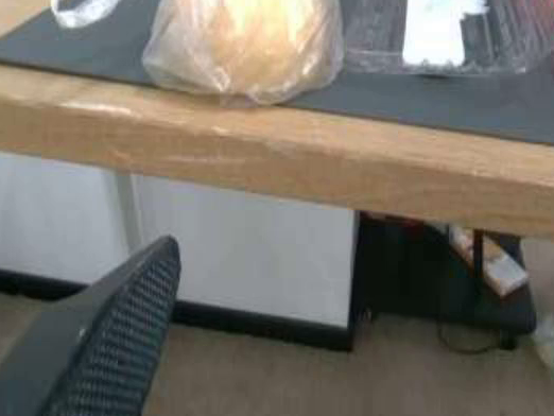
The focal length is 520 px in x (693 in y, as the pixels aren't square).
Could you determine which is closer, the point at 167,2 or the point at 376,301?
the point at 167,2

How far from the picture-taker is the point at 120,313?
0.097 meters

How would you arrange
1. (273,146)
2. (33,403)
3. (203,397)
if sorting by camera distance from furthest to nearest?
(203,397) → (273,146) → (33,403)

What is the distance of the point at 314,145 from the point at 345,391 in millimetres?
916

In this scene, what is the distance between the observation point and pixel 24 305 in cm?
122.5

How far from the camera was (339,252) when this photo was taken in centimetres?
105.5

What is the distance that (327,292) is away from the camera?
1.099 m

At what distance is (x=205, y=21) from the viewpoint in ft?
0.742

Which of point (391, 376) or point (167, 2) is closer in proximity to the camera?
point (167, 2)

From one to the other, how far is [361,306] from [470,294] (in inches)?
10.33

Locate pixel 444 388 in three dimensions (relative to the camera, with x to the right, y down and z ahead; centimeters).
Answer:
(35.7, 29.0, 106.5)

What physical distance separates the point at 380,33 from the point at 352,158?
98mm

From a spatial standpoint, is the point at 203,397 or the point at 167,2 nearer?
the point at 167,2

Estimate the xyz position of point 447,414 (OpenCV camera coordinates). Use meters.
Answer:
(0.350, 0.318, 1.025)

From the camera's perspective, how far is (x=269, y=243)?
108.3 cm

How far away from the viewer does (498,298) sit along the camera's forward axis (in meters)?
1.161

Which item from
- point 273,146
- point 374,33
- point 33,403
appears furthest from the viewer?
point 374,33

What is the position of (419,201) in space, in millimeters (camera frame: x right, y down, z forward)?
(62, -2, 216)

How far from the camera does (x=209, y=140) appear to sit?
0.760 ft

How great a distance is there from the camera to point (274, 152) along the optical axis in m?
0.226

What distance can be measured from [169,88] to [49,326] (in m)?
0.171

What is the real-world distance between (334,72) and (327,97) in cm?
1.3
